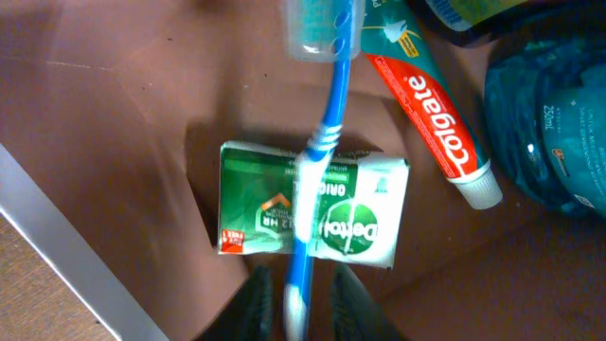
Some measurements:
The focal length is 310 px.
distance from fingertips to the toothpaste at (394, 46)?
10.4 cm

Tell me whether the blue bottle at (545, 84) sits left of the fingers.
No

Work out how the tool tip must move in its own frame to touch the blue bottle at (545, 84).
9.5 cm to the right, 5.0 cm up, 5.2 cm forward

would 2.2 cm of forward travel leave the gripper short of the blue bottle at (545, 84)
Yes

